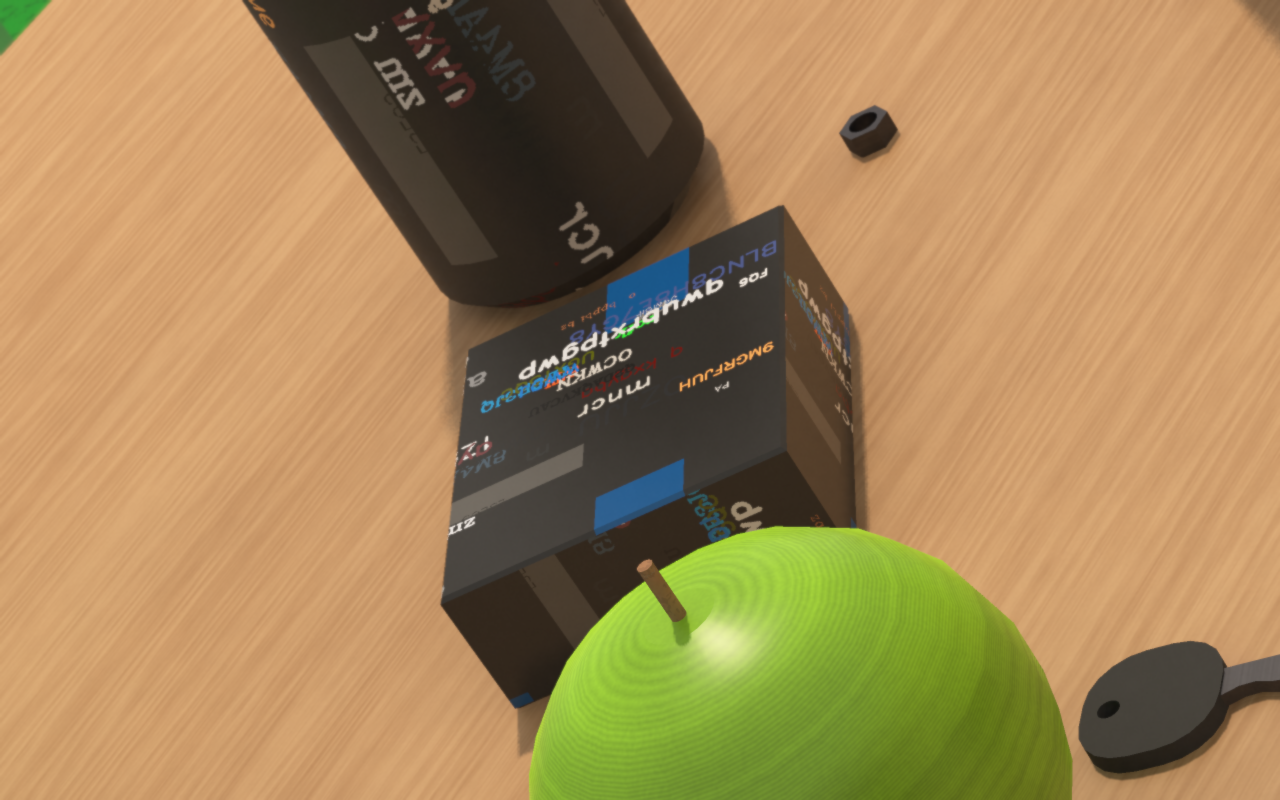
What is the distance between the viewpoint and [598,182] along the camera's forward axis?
33.10 inches

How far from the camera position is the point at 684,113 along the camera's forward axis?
86.1 centimetres

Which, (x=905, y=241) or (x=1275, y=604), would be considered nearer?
(x=1275, y=604)

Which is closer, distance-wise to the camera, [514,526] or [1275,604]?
[1275,604]

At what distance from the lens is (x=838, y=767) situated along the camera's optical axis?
57.3 cm

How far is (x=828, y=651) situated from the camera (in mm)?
581

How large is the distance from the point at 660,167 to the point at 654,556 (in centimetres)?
14.7

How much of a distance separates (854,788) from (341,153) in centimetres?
42.6

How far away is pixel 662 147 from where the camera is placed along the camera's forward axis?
0.85 m

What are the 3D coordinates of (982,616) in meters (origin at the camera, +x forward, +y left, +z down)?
(0.597, -0.050, 0.031)

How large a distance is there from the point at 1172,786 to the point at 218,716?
233 mm

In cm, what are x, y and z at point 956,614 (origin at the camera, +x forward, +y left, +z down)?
(59.4, -4.6, 3.1)

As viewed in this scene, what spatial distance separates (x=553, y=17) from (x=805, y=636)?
0.27 metres

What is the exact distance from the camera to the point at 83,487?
0.91m

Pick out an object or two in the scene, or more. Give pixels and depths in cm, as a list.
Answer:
- nut [868,131]: 83.4 cm
- box [644,440]: 73.6 cm

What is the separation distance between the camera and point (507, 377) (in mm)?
781

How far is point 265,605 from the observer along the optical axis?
0.82m

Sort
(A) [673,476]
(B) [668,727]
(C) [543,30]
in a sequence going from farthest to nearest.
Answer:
(C) [543,30] > (A) [673,476] > (B) [668,727]
